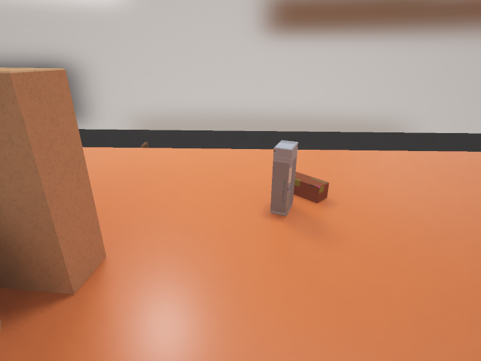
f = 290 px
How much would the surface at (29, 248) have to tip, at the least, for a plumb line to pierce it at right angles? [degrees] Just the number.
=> 90
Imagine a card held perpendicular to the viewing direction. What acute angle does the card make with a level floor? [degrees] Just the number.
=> 67
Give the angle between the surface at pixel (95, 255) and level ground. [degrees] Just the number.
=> 90
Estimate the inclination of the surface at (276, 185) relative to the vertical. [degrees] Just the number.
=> 0
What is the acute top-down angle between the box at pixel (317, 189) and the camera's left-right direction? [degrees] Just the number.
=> 46
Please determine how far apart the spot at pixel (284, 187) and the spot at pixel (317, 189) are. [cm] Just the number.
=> 5.2
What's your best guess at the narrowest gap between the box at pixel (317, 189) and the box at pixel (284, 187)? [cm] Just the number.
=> 2.2
